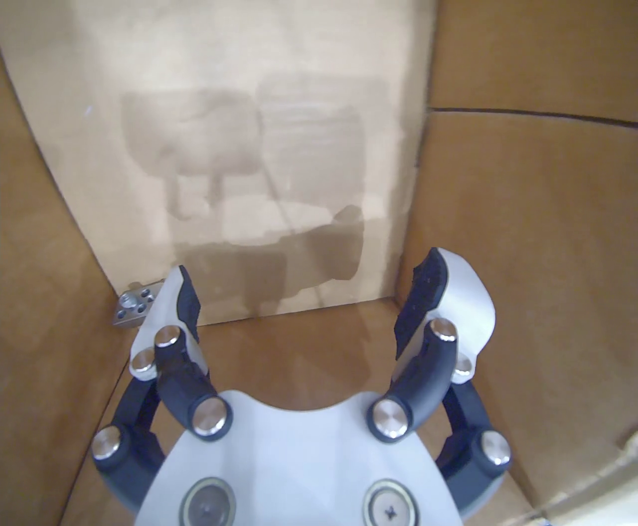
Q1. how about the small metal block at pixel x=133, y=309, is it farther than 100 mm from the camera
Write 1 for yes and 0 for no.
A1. 1

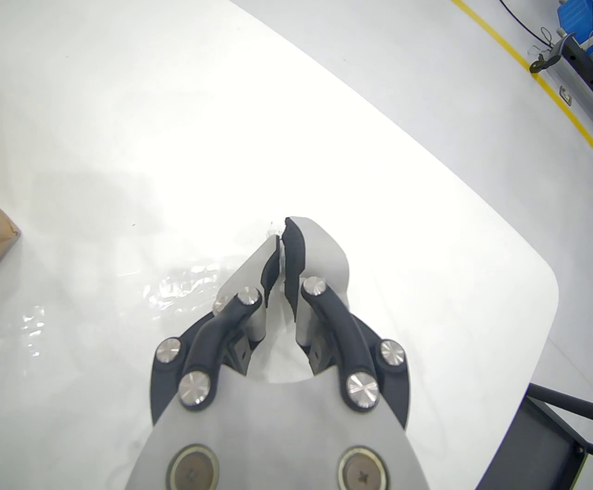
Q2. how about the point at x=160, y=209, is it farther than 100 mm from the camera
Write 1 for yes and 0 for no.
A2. 1

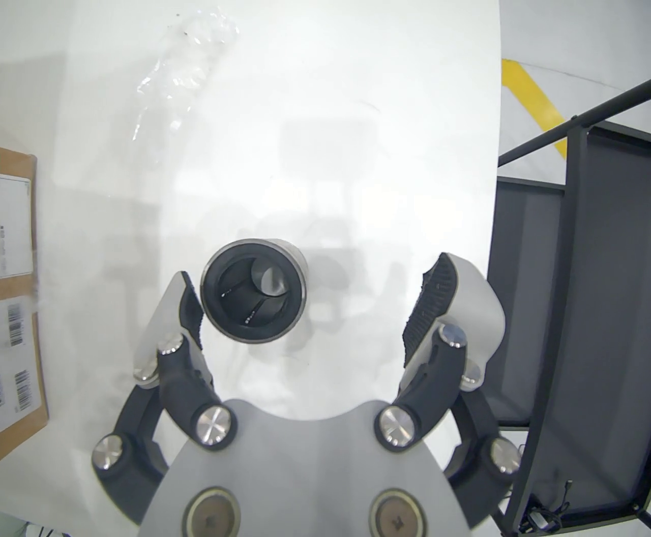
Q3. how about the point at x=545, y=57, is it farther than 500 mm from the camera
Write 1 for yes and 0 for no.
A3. 1

